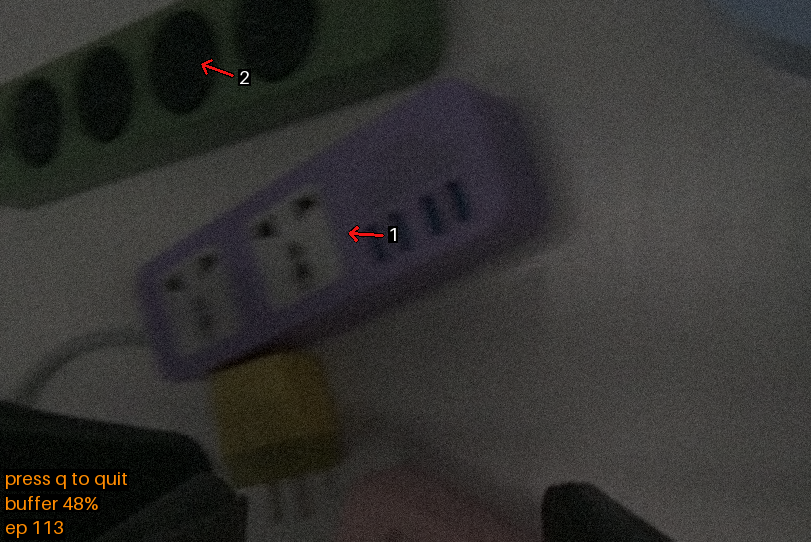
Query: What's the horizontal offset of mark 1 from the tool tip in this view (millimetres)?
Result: 15 millimetres to the left
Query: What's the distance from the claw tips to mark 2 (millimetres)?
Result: 209 millimetres
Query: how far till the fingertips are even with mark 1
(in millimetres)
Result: 128 millimetres
